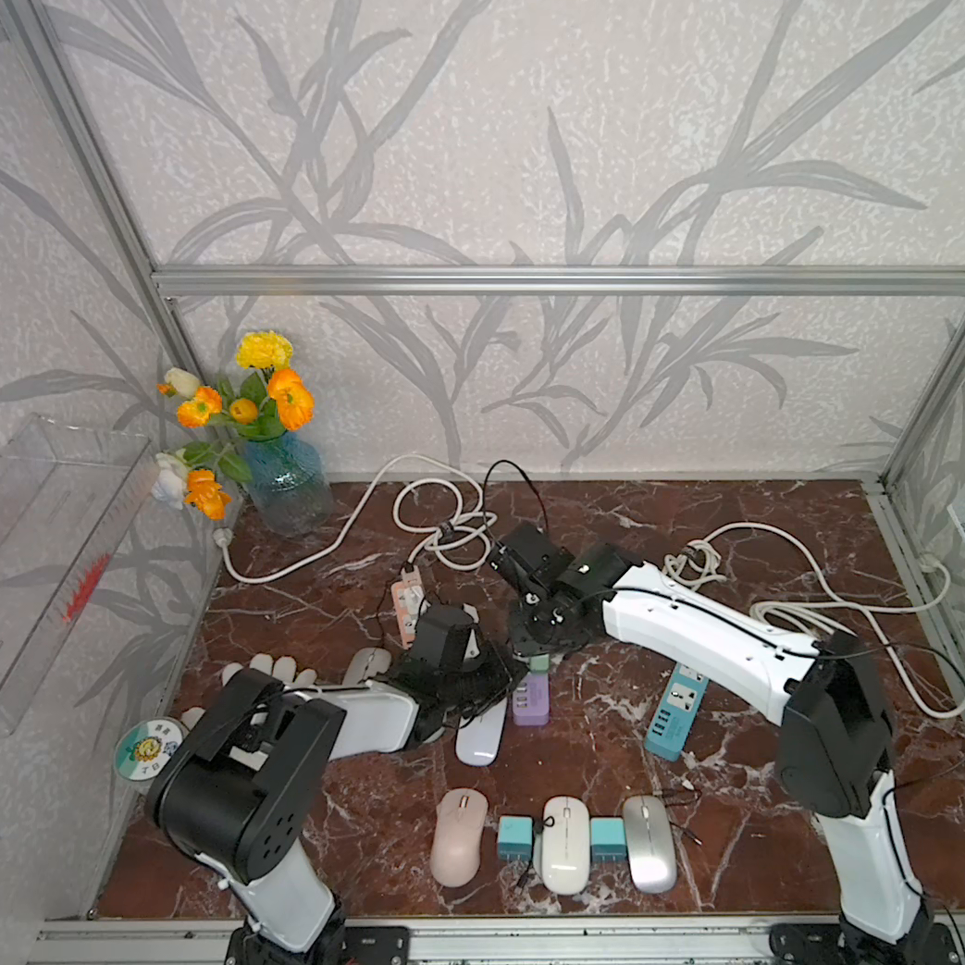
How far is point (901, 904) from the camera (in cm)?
62.0
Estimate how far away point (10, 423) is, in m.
0.74
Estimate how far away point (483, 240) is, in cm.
94.2
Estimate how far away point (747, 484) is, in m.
1.23
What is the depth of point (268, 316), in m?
1.02
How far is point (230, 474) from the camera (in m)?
0.93
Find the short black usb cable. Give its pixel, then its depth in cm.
(673, 793), 87.4 cm
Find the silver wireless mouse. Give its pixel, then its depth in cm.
(649, 827), 82.7 cm
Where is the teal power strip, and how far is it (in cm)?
(668, 736), 89.5 cm
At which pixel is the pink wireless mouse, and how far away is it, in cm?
(461, 814), 82.8 cm
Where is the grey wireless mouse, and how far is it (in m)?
(365, 660), 0.975 m
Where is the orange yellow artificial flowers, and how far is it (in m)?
(268, 398), 0.807 m
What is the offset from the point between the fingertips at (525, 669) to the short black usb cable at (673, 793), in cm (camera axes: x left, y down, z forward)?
-19.0, 14.5, -7.3
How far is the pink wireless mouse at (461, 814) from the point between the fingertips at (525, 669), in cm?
20.9
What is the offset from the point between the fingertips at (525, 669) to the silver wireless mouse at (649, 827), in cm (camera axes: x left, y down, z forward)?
-15.2, 16.9, -12.0
